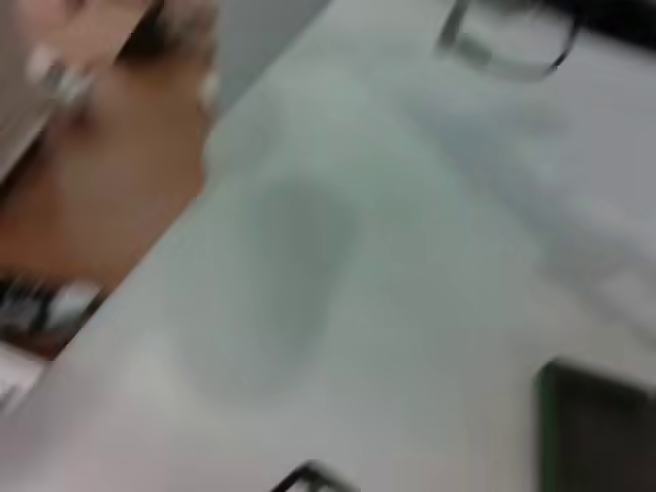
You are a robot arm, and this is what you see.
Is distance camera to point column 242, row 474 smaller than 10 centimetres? No
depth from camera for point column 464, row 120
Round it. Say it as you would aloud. Forty-nine centimetres
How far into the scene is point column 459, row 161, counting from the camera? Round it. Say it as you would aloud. Forty-five centimetres
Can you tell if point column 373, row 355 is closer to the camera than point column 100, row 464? No
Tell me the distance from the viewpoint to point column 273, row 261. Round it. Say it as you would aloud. Thirty-four centimetres
